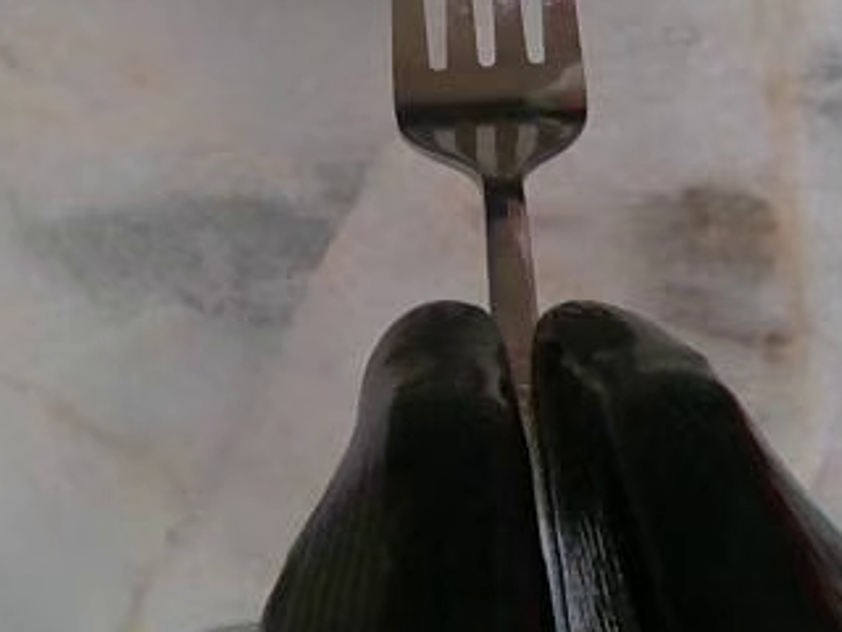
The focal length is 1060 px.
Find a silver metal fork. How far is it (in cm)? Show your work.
Pixel: (495, 119)
Edges: (409, 140), (584, 120)
Apparent span = sqrt((584 - 409)**2 + (140 - 120)**2) = 176 px
Real span ~ 2.1 cm
Depth = focal length * real span / apparent span = 1060 * 2.1 / 176 = 12.6 cm
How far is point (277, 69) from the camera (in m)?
0.659
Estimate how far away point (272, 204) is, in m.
0.645
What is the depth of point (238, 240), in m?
0.643
